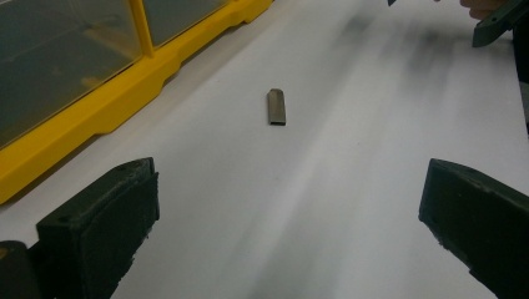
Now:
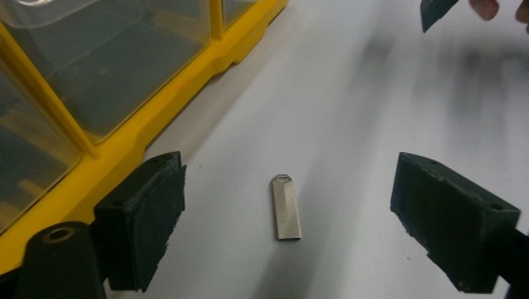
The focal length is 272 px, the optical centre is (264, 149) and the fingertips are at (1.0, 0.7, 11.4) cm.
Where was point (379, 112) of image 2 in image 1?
[352, 65]
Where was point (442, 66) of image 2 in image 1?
[406, 40]
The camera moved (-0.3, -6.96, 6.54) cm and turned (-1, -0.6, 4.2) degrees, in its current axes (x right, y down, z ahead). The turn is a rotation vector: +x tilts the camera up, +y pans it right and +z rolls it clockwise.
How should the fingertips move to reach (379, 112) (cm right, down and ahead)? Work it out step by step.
In image 1: (352, 65)
Lens distortion: small
Corrected for the turn = (352, 65) rotated by (1, 0.6, -4.2) degrees = (349, 53)
Disparity in y = 53 − 112 = -59 px
Pixels from centre = 53 − 149 = -96 px
Depth = (focal length × move down − pixels from centre × move ahead) ÷ disparity = (272 × (-6.96) − (-96) × 6.54) ÷ (-59) = (-1893.12 − (-627.84)) ÷ (-59) = -1265.28 ÷ (-59) = 21.4 cm
Right of the camera = (x − centre x) × depth ÷ focal length = (379 − 264) × 21.4 ÷ 272 = 9.0 cm
Down from the camera = (y − centre y) × depth ÷ focal length = (112 − 149) × 21.4 ÷ 272 = -2.9 cm
Offset = (right, down, depth) − fingertips = (9.0, -2.9, 21.4) − (1.0, 0.7, 11.4) = (8.0, -3.6, 10.0) cm
Between the fingers? no
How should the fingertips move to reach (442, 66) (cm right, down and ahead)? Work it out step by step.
In image 1: (406, 40)
Lens distortion: small
Corrected for the turn = (406, 40) rotated by (1, 0.6, -4.2) degrees = (402, 23)
Disparity in y = 23 − 66 = -43 px
Pixels from centre = 23 − 149 = -126 px
Depth = (focal length × move down − pixels from centre × move ahead) ÷ disparity = (272 × (-6.96) − (-126) × 6.54) ÷ (-43) = (-1893.12 − (-824.04)) ÷ (-43) = -1069.08 ÷ (-43) = 24.9 cm
Right of the camera ≈ 16.5 cm
Down from the camera ≈ -7.7 cm
Offset = (right, down, depth) − fingertips = (16.5, -7.7, 24.9) − (1.0, 0.7, 11.4) = (15.5, -8.4, 13.5) cm
Between the fingers? no
